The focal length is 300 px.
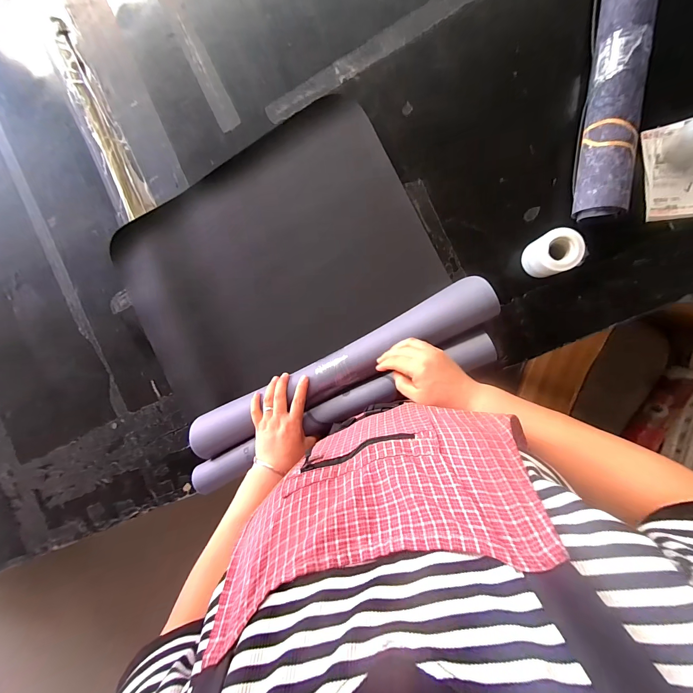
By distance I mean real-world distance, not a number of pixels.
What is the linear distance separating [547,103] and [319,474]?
26.08 inches

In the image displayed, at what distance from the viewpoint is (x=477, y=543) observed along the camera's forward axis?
0.639ft

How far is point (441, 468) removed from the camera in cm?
25.1

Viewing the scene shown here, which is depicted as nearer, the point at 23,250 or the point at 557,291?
the point at 557,291

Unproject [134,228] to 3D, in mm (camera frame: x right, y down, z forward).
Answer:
(-432, -241, 618)

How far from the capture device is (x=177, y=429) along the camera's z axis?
649mm

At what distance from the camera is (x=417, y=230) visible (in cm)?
55.1

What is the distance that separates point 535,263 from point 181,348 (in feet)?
2.192

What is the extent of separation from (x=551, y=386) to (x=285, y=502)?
87.8 centimetres

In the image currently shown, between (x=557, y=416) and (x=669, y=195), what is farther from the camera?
(x=669, y=195)

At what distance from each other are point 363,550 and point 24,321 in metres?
0.892

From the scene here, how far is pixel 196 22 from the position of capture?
0.589 m

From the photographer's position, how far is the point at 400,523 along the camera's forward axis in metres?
0.231

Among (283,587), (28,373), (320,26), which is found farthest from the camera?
(28,373)

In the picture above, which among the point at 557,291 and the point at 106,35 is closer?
the point at 557,291

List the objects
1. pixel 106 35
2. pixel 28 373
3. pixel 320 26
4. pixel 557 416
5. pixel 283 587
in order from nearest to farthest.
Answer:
pixel 283 587 → pixel 557 416 → pixel 320 26 → pixel 106 35 → pixel 28 373

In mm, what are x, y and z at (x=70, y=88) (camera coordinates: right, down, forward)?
(-569, -530, 625)

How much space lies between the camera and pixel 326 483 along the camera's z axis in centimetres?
28.6

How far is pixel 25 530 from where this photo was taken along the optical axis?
0.731 metres

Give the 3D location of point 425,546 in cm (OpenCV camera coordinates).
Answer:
(5.4, 13.8, 20.9)

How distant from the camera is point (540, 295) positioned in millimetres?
520

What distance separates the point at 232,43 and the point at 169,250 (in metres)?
0.411

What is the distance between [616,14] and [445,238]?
37.4cm
